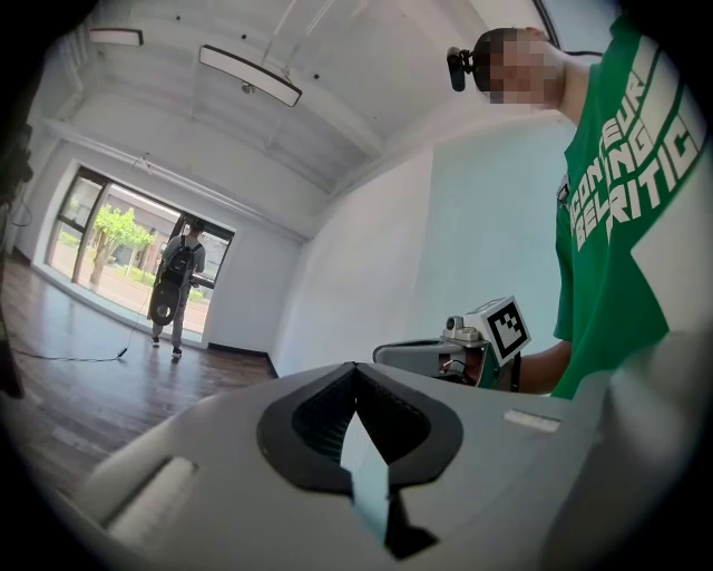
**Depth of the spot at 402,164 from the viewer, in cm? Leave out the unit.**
132.1

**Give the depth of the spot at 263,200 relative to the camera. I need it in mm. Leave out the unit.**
2231

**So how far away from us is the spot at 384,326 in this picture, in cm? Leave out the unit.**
93.1

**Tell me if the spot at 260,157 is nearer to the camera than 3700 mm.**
yes

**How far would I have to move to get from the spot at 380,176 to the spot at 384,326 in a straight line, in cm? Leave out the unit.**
145.6

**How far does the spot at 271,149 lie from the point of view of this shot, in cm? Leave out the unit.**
217.4

